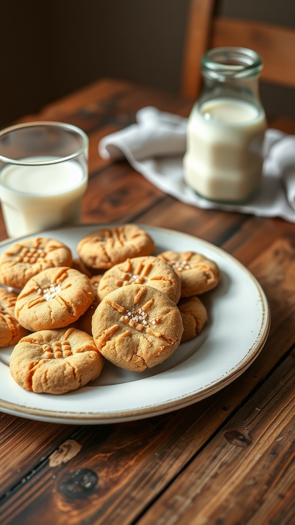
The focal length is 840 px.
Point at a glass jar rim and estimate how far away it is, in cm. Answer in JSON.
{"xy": [231, 62], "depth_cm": 76.3}
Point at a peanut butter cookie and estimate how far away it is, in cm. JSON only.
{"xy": [56, 361], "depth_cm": 55.4}
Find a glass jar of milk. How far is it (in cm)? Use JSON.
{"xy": [227, 128], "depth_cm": 73.9}
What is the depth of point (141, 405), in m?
0.539
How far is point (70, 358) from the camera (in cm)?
55.5
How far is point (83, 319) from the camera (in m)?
0.593
